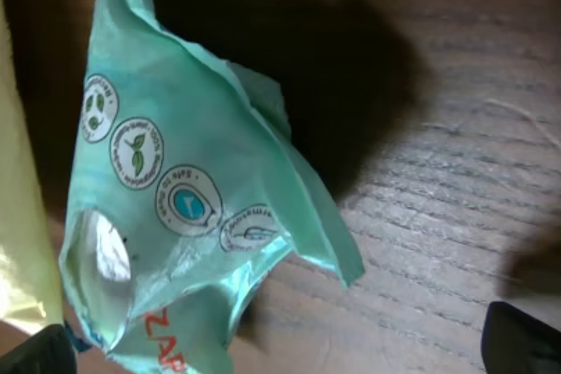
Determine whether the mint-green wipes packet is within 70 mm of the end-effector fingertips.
yes
